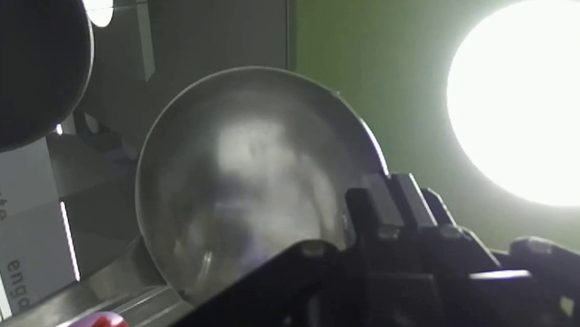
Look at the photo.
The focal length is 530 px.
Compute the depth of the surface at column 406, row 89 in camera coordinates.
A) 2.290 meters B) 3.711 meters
A
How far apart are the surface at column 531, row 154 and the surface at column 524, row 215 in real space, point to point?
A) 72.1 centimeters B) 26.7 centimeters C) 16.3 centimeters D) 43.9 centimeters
D
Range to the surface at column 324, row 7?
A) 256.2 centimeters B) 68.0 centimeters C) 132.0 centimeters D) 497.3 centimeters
A
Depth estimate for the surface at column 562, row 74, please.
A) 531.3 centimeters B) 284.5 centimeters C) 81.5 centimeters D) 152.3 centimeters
D
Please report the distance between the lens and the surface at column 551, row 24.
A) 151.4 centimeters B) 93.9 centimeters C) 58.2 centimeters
A
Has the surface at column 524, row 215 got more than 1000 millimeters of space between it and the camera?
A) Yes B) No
A
